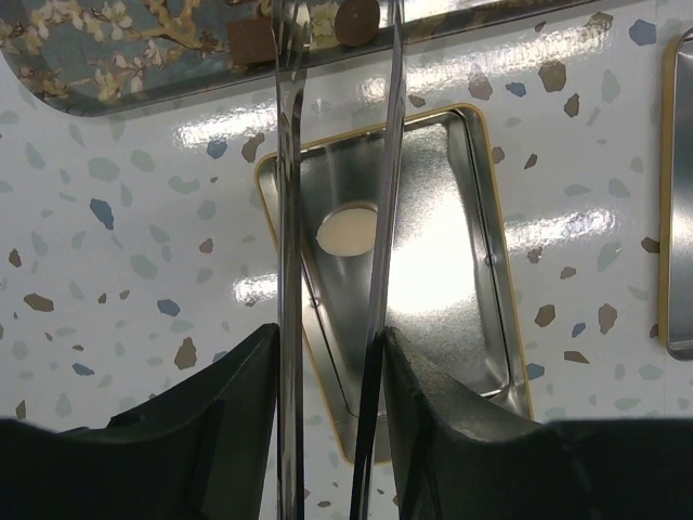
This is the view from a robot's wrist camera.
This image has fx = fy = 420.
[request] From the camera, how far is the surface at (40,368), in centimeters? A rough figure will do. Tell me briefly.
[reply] Seen from the camera, the surface at (40,368) lies at a depth of 30 centimeters.
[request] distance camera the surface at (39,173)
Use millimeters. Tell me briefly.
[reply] In this image, the depth of the surface at (39,173) is roughly 264 millimeters.
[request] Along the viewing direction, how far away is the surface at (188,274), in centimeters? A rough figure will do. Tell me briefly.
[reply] In this image, the depth of the surface at (188,274) is roughly 28 centimeters.
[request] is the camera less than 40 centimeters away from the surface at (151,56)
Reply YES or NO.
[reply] YES
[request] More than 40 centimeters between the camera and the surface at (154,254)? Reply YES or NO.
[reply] NO
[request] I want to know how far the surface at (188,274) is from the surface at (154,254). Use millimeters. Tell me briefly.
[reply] From the surface at (188,274) to the surface at (154,254) it is 26 millimeters.
